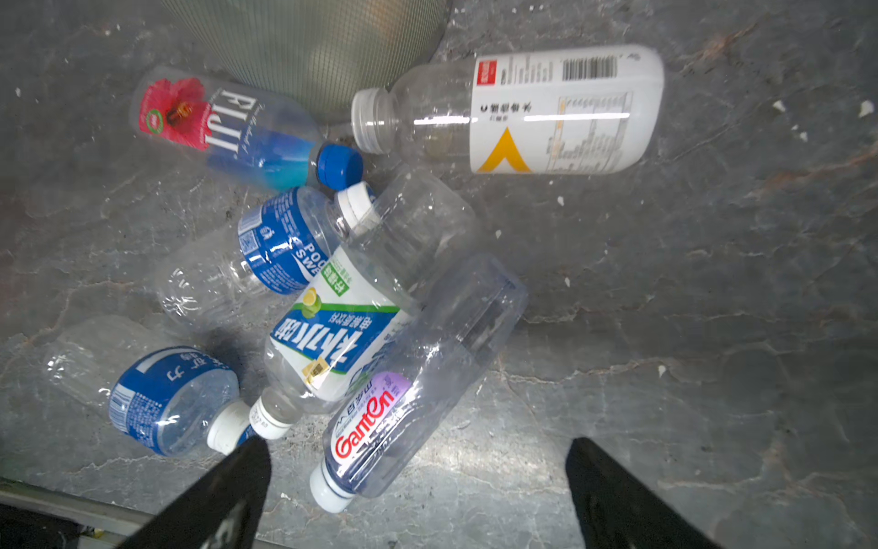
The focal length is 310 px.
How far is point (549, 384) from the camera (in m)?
0.220
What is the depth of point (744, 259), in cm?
20.7
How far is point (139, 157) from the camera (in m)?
0.302
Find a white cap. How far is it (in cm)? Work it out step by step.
Position in the image: (334, 498)
Edge pixels: (313, 471), (344, 508)
Size in pixels = √((344 - 313)² + (508 - 471)²) = 48 px
Physical size ≈ 2.9 cm
Depth = focal length × physical size / size in pixels = 310 × 2.9 / 48 = 18.7 cm
